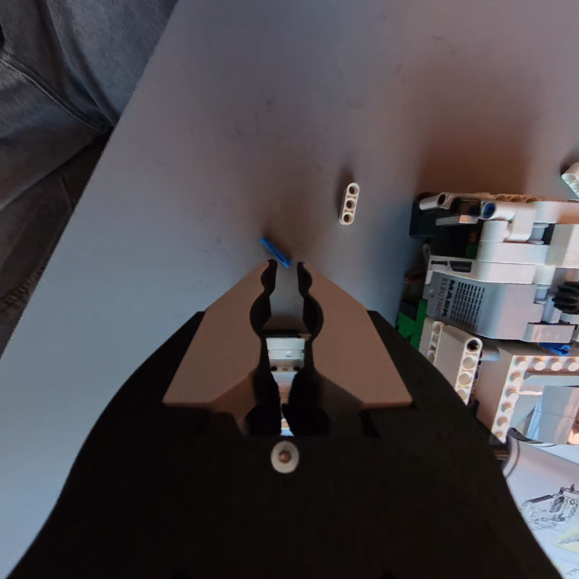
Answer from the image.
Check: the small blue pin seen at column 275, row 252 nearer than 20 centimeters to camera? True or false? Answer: True
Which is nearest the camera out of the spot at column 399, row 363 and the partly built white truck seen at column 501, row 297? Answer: The spot at column 399, row 363
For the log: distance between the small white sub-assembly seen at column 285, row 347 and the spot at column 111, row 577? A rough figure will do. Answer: 13 centimeters
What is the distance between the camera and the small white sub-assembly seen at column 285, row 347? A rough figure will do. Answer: 16 centimeters
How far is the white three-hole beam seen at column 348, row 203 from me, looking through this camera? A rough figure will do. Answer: 15 centimeters
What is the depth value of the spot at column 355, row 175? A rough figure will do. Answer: 15 centimeters
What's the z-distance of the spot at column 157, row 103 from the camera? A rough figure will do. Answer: 13 centimeters
